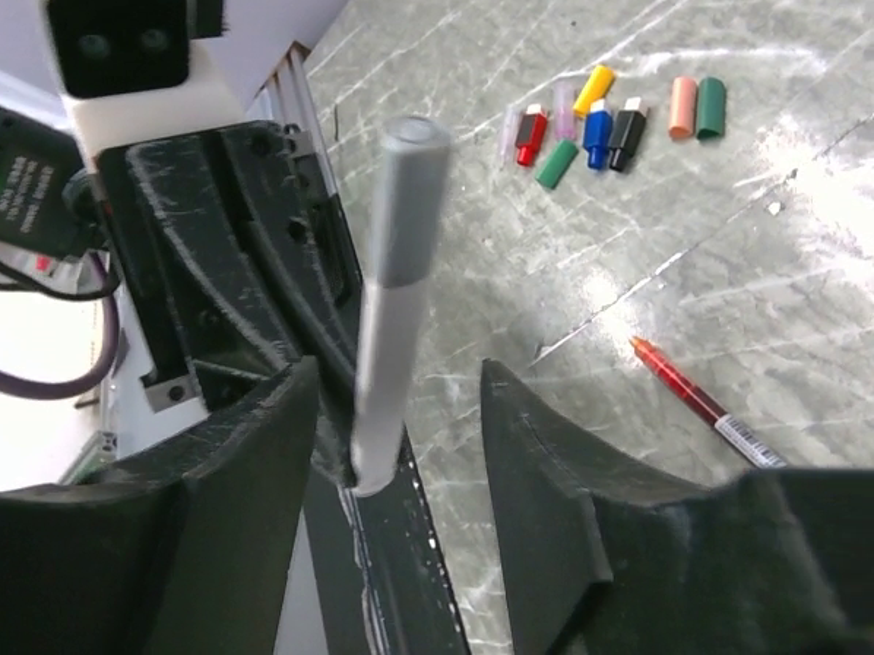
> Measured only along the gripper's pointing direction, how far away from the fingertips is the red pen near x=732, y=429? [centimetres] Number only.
3.7
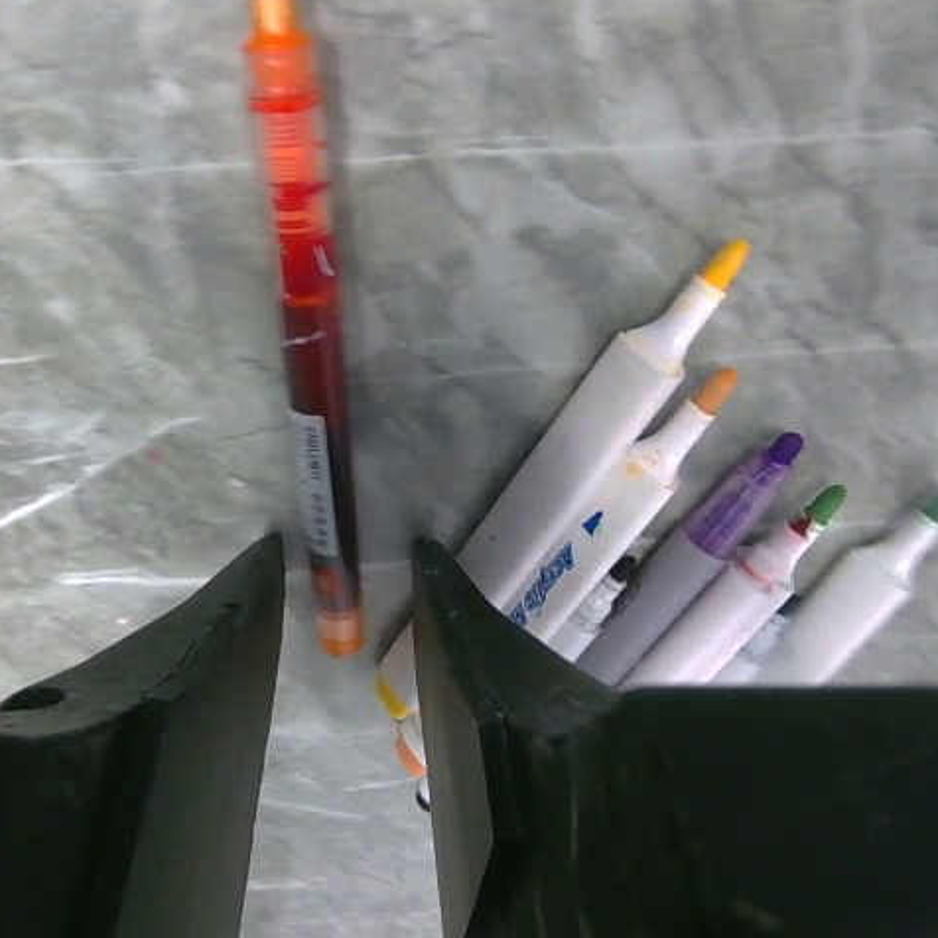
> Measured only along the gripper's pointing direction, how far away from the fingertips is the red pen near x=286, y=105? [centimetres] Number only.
1.7
